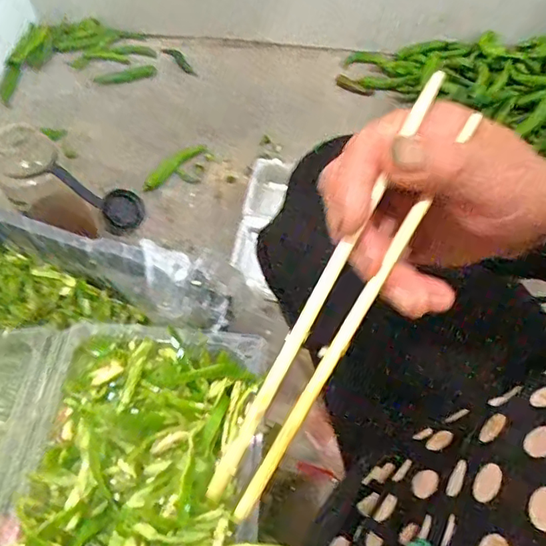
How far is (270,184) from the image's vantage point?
2.979 feet

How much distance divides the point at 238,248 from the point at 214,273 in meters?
0.268

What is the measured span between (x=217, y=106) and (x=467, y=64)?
551 mm

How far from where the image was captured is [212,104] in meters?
1.160

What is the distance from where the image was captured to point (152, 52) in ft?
3.805

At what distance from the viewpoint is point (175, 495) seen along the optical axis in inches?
9.61

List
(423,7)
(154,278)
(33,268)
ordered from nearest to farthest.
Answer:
(154,278), (33,268), (423,7)

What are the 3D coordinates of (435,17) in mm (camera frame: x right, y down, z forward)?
(356, -558, 1137)

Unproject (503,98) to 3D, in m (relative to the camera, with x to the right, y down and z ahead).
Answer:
(0.485, -0.366, 1.092)

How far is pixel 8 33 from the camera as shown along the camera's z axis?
1164 mm

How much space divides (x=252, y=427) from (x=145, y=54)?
113.3cm

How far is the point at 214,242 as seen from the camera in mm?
956

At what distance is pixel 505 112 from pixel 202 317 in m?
0.878

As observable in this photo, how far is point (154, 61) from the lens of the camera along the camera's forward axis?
115.1 centimetres

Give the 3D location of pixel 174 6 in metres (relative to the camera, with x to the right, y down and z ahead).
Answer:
(-0.255, -0.693, 1.350)

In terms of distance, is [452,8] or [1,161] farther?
[452,8]

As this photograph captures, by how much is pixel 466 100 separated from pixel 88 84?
82.7 centimetres

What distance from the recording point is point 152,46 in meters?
1.170

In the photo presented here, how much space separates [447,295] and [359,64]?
1063 millimetres

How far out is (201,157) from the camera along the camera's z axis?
98.8 centimetres

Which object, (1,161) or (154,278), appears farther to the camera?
(1,161)

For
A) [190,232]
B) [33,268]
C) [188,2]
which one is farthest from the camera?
[188,2]

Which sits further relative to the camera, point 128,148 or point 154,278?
point 128,148
